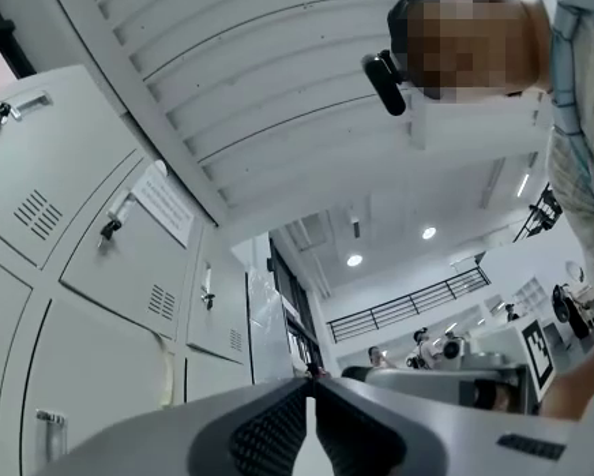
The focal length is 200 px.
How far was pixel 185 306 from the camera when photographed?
1.439 feet

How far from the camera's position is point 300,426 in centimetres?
7.8

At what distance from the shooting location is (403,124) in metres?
1.583

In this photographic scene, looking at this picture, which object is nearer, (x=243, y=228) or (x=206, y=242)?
(x=206, y=242)

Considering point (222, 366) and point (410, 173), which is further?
point (410, 173)

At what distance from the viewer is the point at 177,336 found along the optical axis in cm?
37.1

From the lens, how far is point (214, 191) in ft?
5.698

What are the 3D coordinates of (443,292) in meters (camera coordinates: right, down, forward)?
(3.870, 1.285, 4.603)

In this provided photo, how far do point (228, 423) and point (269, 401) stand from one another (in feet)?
0.070

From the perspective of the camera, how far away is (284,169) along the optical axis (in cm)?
174.7

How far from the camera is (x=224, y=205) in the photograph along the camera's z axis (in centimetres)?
183.6

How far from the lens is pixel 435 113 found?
1370 millimetres

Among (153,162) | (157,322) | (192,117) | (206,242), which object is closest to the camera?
(157,322)

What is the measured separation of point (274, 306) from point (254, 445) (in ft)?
3.641

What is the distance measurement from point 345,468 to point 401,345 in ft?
18.547

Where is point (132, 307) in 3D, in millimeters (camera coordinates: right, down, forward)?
(-297, 109, 304)

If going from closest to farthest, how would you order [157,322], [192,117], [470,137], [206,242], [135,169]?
[157,322]
[135,169]
[206,242]
[192,117]
[470,137]

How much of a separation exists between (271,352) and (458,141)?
2368mm

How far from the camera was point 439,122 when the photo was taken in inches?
60.80

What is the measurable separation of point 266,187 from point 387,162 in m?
1.109

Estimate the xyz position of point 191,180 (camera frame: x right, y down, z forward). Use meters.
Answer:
(-0.787, -0.452, 1.503)

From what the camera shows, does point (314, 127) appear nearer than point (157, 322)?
No

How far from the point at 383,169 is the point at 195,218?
1.748 meters
